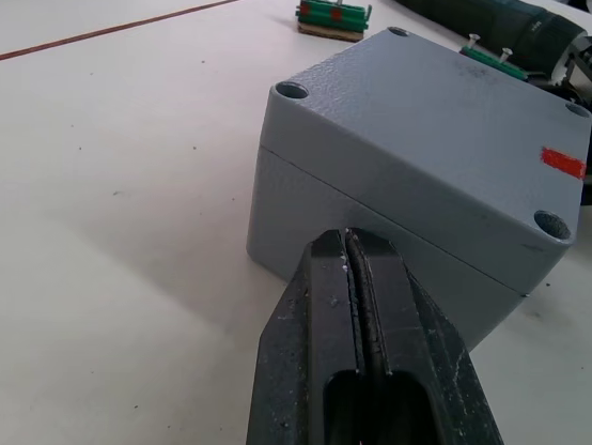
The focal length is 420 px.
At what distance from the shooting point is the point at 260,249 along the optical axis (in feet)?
0.42

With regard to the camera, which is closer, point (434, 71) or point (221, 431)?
point (221, 431)

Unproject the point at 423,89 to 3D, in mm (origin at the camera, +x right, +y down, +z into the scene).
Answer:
(35, -36, 113)

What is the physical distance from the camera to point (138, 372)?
0.10m

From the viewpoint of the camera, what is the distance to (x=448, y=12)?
1.052ft

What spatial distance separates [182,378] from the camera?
105 mm

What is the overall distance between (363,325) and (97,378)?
70 millimetres

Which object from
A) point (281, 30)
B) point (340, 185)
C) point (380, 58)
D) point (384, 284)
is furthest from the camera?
point (281, 30)

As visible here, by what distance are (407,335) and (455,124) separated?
61 mm

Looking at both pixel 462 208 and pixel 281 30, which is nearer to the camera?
pixel 462 208

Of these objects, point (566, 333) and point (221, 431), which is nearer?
point (221, 431)

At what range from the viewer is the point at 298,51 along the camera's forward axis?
0.25 metres

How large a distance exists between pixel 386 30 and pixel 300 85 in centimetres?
6.3

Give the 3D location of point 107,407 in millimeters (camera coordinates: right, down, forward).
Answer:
(-43, 42, 98)

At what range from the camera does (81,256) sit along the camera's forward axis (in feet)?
0.40

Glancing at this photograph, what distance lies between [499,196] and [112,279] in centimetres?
10.2

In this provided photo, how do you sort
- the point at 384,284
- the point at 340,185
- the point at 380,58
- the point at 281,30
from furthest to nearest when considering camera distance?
1. the point at 281,30
2. the point at 380,58
3. the point at 340,185
4. the point at 384,284

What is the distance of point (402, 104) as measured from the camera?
10.3 centimetres

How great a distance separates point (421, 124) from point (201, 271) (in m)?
0.07

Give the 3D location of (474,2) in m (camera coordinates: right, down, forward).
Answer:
(0.135, -0.165, 0.307)

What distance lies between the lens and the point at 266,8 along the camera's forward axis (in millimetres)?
284

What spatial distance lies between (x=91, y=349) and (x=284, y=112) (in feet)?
0.25

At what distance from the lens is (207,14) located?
257 mm
